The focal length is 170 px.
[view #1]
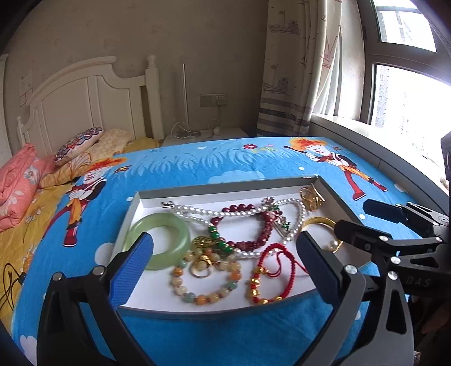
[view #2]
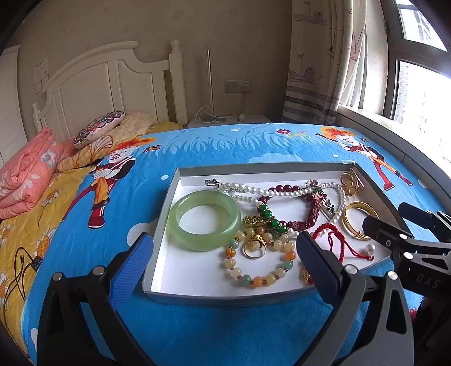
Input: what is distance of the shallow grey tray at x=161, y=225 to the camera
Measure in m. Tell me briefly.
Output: About 0.16 m.
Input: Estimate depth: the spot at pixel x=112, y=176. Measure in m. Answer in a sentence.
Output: It's about 0.29 m away.
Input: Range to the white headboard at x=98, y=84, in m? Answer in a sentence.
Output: The camera is 0.82 m from the white headboard at x=98, y=84.
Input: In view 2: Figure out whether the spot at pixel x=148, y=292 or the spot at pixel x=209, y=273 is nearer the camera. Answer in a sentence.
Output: The spot at pixel x=148, y=292 is nearer.
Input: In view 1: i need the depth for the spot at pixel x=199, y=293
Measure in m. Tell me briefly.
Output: Close to 0.14 m.
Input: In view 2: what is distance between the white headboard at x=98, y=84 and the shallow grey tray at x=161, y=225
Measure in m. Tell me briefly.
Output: Somewhere around 1.29 m.
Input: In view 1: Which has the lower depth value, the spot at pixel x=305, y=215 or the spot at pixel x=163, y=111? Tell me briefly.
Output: The spot at pixel x=305, y=215.
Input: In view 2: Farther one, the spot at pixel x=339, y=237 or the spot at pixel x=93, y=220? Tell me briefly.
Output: The spot at pixel x=93, y=220, I'd say.
